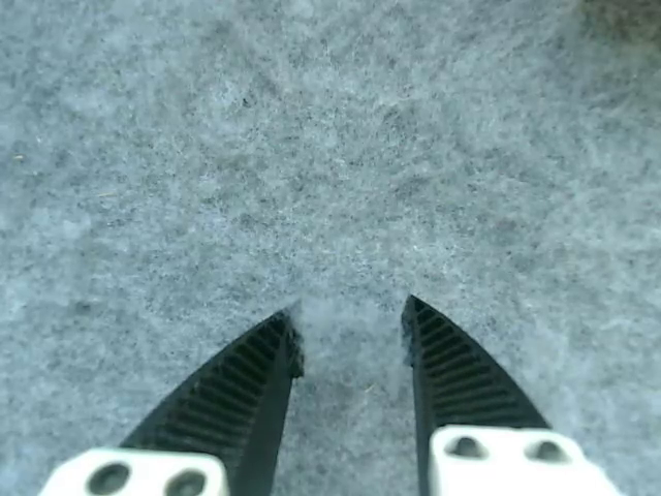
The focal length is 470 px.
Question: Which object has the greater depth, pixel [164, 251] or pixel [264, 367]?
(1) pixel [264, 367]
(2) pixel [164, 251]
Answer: 2

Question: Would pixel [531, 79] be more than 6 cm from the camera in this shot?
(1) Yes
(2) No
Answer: 1

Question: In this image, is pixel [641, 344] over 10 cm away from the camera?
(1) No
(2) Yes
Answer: 2

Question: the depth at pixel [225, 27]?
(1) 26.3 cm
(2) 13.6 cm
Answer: 2

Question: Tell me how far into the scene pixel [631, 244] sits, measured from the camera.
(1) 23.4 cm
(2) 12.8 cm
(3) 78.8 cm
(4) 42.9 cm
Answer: 2

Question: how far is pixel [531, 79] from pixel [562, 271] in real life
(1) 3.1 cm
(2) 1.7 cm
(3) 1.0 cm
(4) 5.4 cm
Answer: 4

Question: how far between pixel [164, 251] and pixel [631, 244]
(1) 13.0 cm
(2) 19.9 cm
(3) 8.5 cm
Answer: 1

